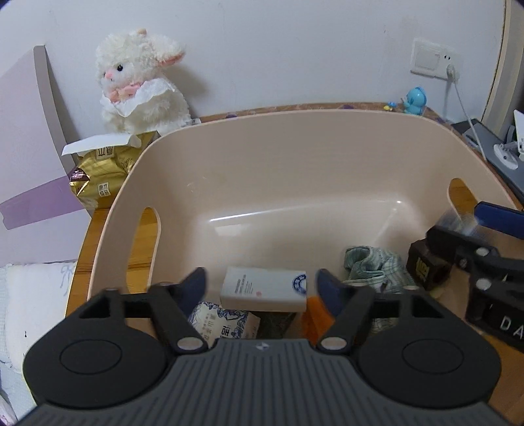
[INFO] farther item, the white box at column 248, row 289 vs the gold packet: The gold packet.
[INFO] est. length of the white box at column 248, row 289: 2.0 inches.
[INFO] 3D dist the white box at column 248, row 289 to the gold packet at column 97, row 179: 11.2 inches.
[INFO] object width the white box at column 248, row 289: 1.0 inches.
